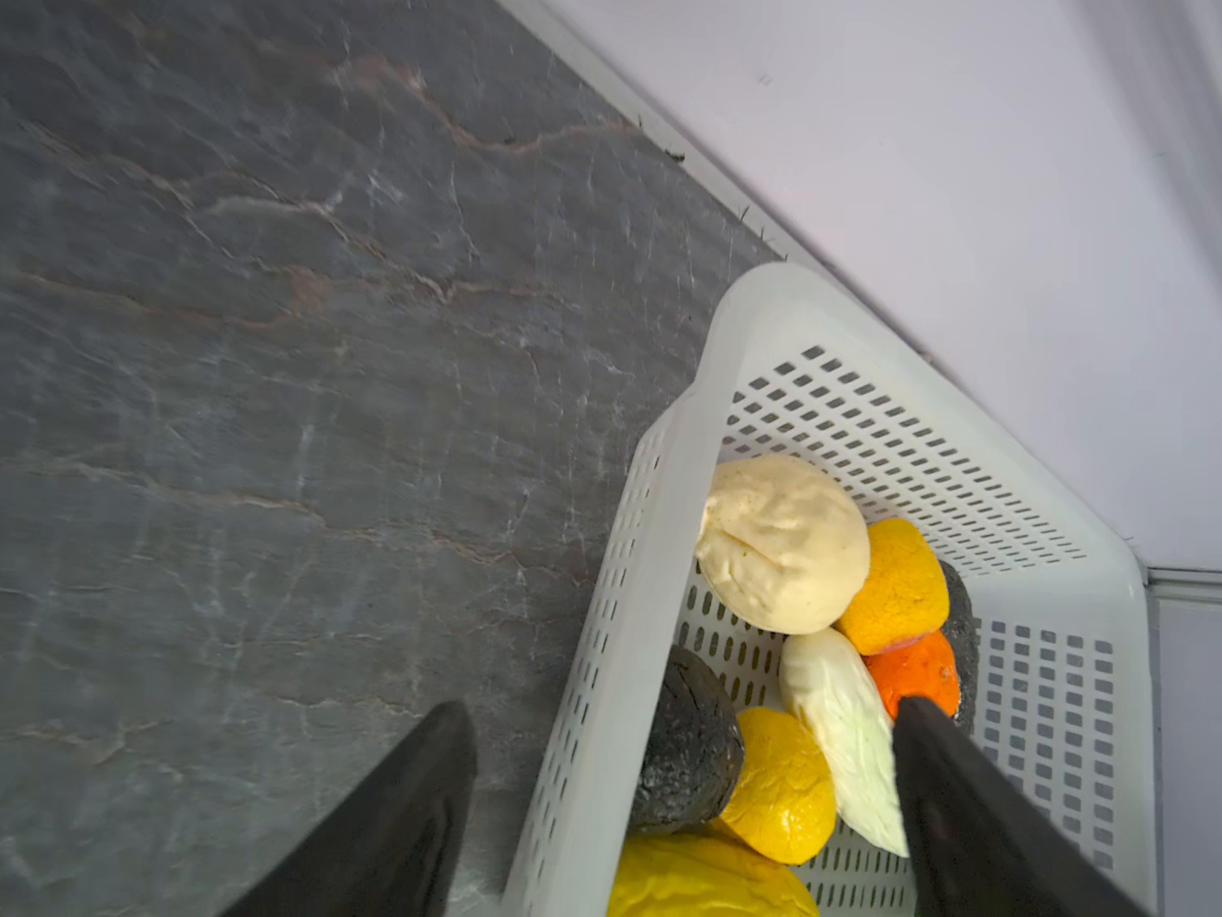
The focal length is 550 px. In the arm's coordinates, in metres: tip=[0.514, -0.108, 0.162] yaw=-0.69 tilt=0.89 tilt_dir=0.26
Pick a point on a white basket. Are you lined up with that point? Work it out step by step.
White basket: pixel (812, 384)
Spot straight below the gripper: (449, 642)
Offset right in the picture ≈ 0.112 m
Offset up in the picture ≈ 0.092 m
Picture right, in the arm's axes = (cos(yaw), sin(yaw)) = (cos(-0.69), sin(-0.69)) = (0.771, -0.637)
Picture up, in the arm's axes = (-sin(yaw), cos(yaw)) = (0.637, 0.771)
Move = offset right * picture right + offset up * picture up = 0.112 * (0.771, -0.637) + 0.092 * (0.637, 0.771) = (0.145, 0.000) m
Target = tip + move = (0.514, -0.108) + (0.145, 0.000) = (0.659, -0.108) m
Distance to move = sqrt(0.145^2 + 0.000^2) = 0.145 m
Lined up (within 0.02 m)? 0.145 >= 0.02, so no
